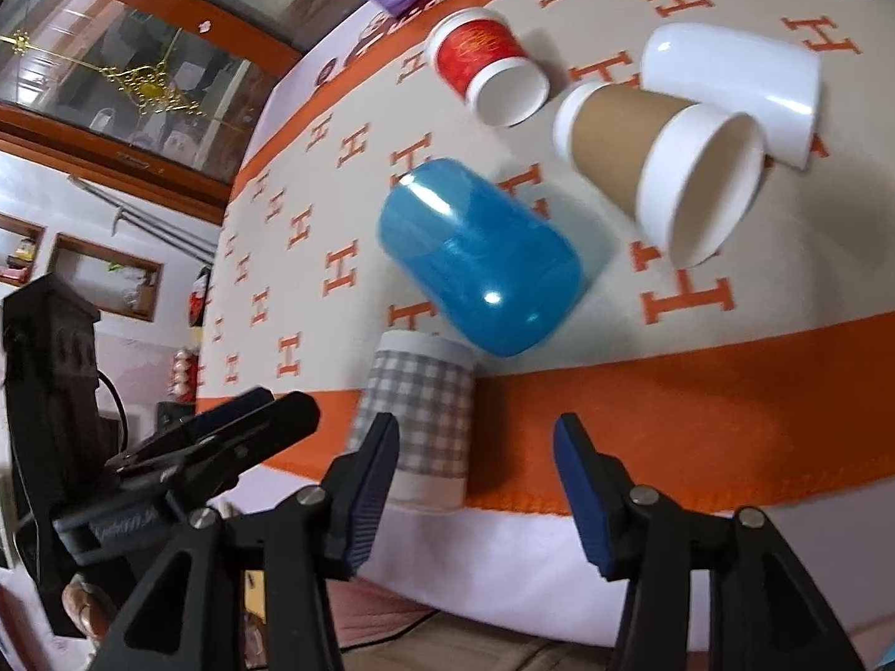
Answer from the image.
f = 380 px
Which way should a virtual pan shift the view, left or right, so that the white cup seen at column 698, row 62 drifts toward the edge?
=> left
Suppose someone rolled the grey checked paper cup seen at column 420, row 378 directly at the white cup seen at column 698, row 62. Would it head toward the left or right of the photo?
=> right
